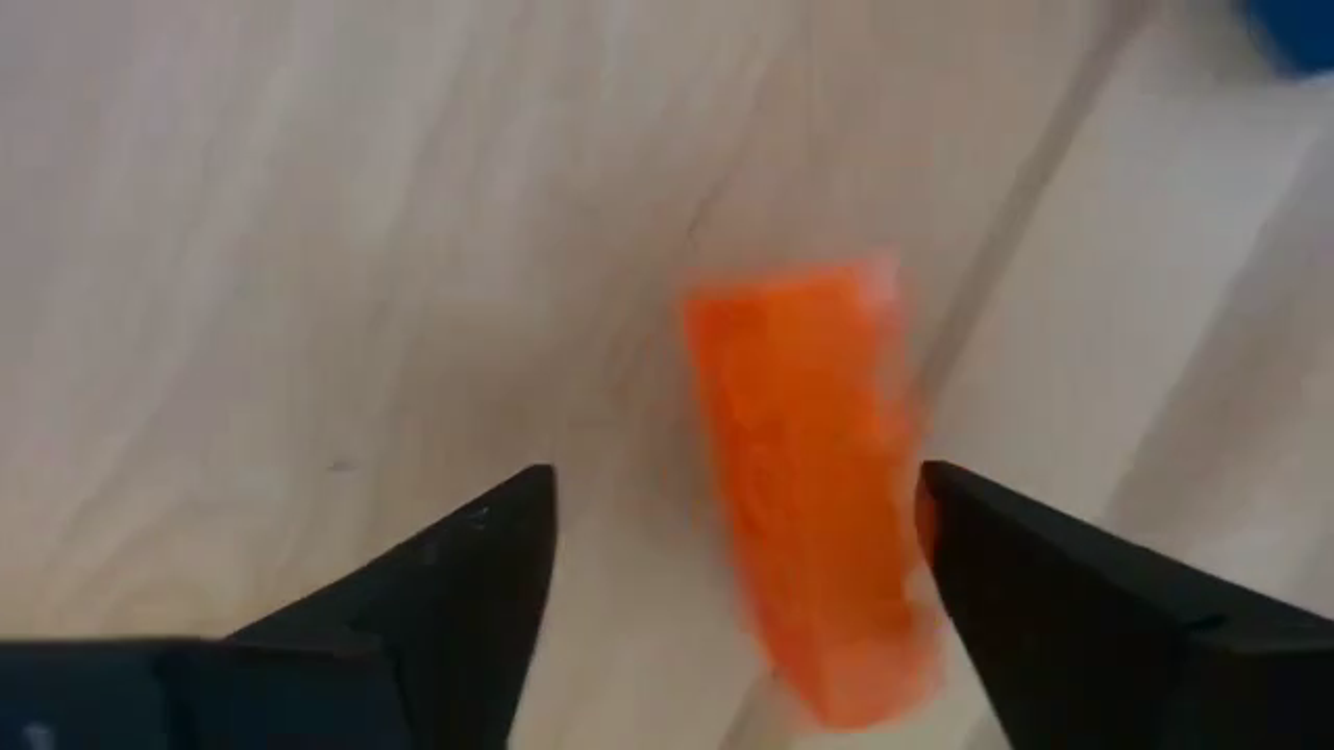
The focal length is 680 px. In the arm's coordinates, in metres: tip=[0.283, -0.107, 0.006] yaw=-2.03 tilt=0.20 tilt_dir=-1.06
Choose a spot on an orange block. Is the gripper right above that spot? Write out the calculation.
Orange block: pixel (813, 490)
Going straight down, the gripper lands at: (718, 470)
Gap right in the picture ≈ 0.010 m
Gap up in the picture ≈ 0.005 m (as if seen from straight overhead; perspective puts the point's pixel below the landing spot)
Picture right, in the arm's axes = (cos(yaw), sin(yaw)) = (cos(-2.03), sin(-2.03)) = (-0.443, -0.896)
Picture up, in the arm's axes = (-sin(yaw), cos(yaw)) = (0.896, -0.443)
Move = gap right × picture right + gap up × picture up = 0.010 × (-0.443, -0.896) + 0.005 × (0.896, -0.443) = (0.000, -0.011) m
Target = tip + move = (0.283, -0.107) + (0.000, -0.011) = (0.283, -0.118) m
Length of the move = √(0.000² + (-0.011)²) = 0.011 m
Lined up (within 0.02 m)? 0.011 < 0.02, so yes
